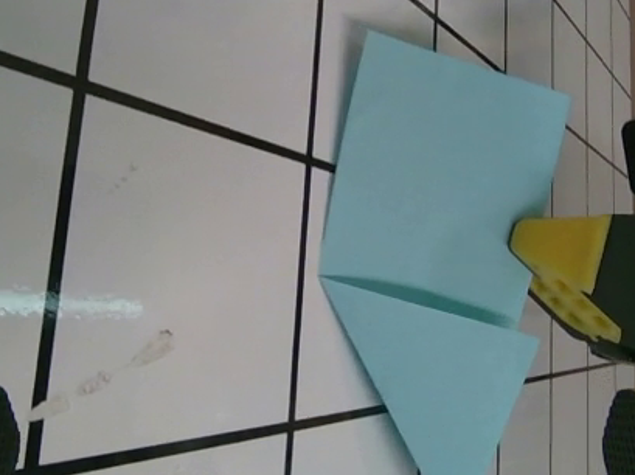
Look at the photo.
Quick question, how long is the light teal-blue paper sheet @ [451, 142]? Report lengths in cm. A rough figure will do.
Approximately 17 cm.
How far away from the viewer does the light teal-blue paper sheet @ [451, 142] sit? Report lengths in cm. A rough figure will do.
Depth: 27 cm.
